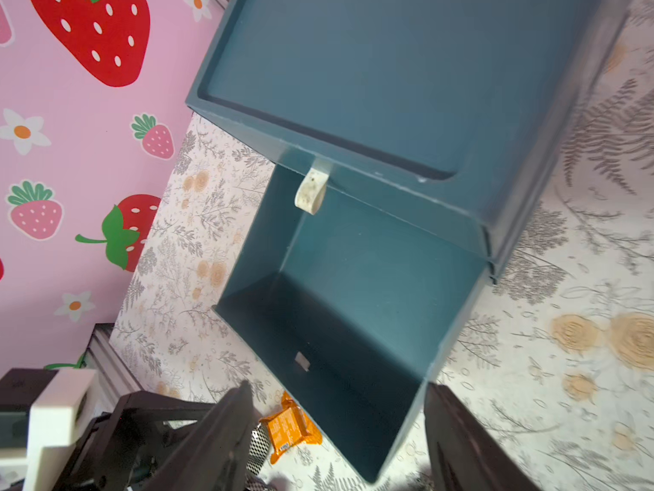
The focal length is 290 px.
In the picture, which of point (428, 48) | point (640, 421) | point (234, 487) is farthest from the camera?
point (640, 421)

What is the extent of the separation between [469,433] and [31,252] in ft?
2.40

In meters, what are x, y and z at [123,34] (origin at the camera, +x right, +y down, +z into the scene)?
(-0.375, -0.363, 0.539)

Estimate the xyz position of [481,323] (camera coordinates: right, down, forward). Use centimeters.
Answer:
(14.7, 6.9, 27.2)

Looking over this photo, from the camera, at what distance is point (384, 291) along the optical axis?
24.8 cm

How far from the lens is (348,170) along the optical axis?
4.58 inches

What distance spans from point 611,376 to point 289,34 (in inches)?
12.57

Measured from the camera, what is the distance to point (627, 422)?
21.2cm

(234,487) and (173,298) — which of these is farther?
(173,298)

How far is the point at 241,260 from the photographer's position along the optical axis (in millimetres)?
268

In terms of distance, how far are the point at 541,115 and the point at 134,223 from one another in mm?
746

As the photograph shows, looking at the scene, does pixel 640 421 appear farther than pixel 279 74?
Yes

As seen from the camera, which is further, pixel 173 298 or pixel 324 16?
pixel 173 298

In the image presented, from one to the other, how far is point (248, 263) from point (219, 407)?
7.77 inches

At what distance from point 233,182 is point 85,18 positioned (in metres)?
0.36

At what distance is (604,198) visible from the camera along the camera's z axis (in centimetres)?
24.1

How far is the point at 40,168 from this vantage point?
0.51 m

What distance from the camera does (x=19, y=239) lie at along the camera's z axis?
515mm

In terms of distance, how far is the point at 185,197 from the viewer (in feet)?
1.87

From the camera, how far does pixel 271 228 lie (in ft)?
0.91

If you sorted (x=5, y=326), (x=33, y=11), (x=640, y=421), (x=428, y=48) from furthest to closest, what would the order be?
(x=5, y=326) → (x=33, y=11) → (x=640, y=421) → (x=428, y=48)

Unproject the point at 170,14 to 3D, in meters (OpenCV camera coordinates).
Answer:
(-0.314, -0.433, 0.585)

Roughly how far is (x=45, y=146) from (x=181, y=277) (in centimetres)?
30.6
